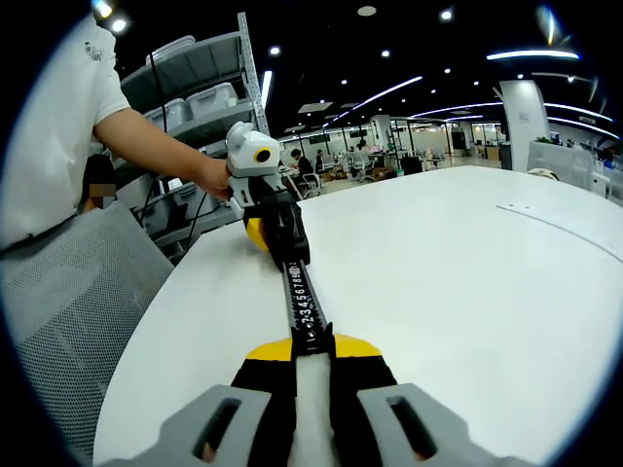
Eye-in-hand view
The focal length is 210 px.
**Question:** Distance from camera to the blade @ (303, 302): does it exceed 0.2m?
**Answer:** Nope

**Question:** Please estimate how far pixel (231, 233) lies from the case @ (287, 237). Use m. Digits only.
**Answer:** 0.287

**Question:** The case @ (287, 237) is how far from the camera (m)? Digits only.
**Answer:** 0.223

**Question:** Depth estimate for pixel (231, 233), please. Use m. Digits only.
**Answer:** 0.456

